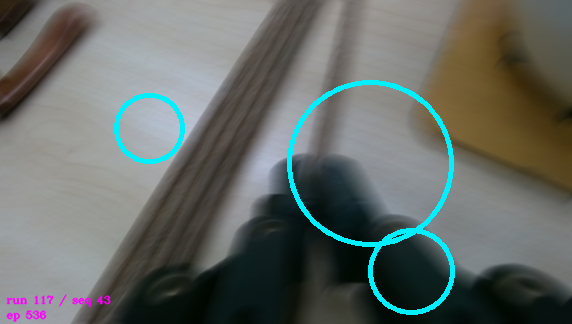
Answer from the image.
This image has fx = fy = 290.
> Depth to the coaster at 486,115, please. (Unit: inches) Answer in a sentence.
The estimated depth of the coaster at 486,115 from the camera is 4.7 inches.
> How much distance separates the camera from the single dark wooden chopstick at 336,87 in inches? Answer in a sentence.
Along the camera's viewing axis, the single dark wooden chopstick at 336,87 is 5.1 inches out.
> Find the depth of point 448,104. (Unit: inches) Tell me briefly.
The range from the camera to point 448,104 is 4.8 inches.
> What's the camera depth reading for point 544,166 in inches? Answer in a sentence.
Relative to the camera, point 544,166 sits at a depth of 4.4 inches.
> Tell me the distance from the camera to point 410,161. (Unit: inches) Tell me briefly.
The camera is separated from point 410,161 by 4.6 inches.
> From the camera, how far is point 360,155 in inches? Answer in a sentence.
From the look of it, point 360,155 is 4.7 inches from the camera.
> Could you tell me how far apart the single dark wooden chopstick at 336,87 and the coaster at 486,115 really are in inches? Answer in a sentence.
The distance from the single dark wooden chopstick at 336,87 to the coaster at 486,115 is 2.4 inches.
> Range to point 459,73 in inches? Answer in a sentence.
From the viewpoint of this photo, point 459,73 is 5.0 inches away.
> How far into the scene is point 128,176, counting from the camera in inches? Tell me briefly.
Point 128,176 has a depth from the camera of 4.8 inches.
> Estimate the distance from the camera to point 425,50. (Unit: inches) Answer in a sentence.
The estimated depth of point 425,50 from the camera is 5.3 inches.
